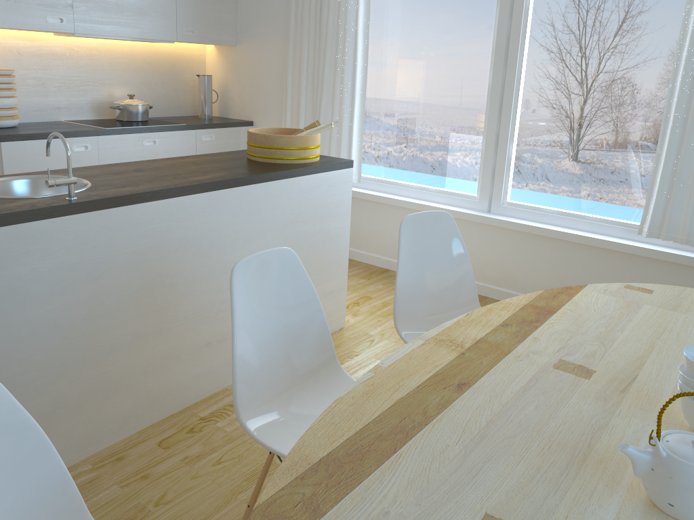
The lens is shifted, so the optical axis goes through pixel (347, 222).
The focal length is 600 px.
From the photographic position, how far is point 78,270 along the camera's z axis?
79.5 inches

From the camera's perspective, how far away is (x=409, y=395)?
4.34 ft

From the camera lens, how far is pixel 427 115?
13.5 ft

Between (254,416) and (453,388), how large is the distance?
574 mm

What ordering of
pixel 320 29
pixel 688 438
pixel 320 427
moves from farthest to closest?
pixel 320 29, pixel 320 427, pixel 688 438

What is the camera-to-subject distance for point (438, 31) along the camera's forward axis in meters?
3.95

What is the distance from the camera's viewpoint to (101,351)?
84.6 inches

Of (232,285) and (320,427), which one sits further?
(232,285)

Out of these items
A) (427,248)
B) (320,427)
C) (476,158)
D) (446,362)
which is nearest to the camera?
(320,427)

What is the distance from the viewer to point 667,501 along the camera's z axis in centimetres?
97

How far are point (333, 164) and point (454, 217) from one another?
1.24m

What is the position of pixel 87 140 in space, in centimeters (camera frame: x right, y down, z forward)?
(-167, -53, 386)

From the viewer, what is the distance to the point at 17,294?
6.13 ft

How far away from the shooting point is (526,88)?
366 centimetres

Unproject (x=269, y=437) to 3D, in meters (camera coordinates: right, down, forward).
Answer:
(-0.20, 0.56, 1.57)

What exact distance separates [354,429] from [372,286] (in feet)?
9.39

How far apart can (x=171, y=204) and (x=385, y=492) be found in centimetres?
155

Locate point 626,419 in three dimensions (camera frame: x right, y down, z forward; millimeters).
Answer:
(593, 419, 1272)

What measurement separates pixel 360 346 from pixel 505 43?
6.66 ft

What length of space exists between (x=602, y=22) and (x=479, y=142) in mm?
995

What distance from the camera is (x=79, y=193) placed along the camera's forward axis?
2.10 meters

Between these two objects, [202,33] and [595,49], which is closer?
[595,49]
